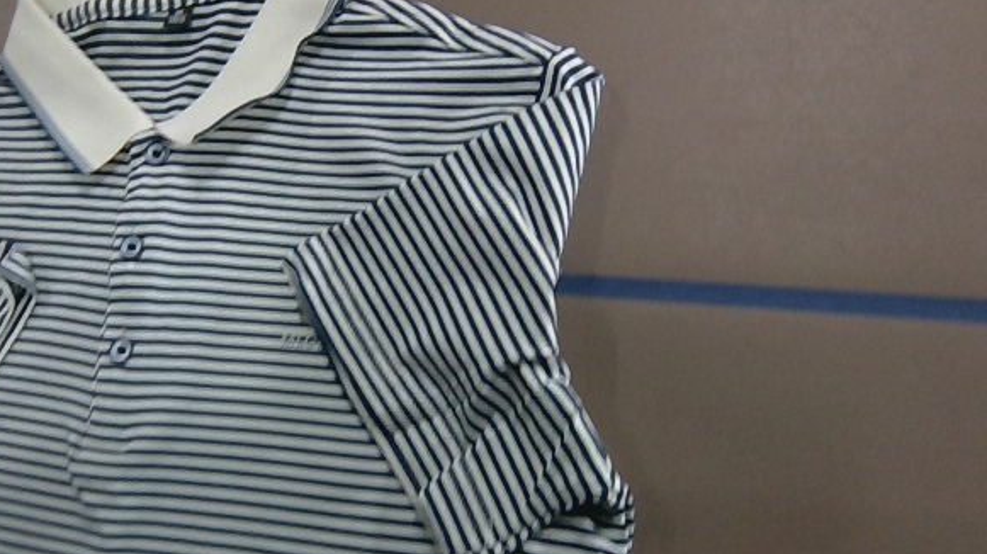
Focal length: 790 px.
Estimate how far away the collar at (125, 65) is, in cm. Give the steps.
True size ≈ 16.0 cm
Opposite edges: (18, 85), (315, 31)
Size in pixels = √((315 - 18)² + (85 - 31)²) = 302 px
Depth = focal length · true size / size in pixels = 790 · 16.0 / 302 = 41.9 cm
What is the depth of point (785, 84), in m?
0.347
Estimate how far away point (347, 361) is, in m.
0.344
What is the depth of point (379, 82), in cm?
37.7
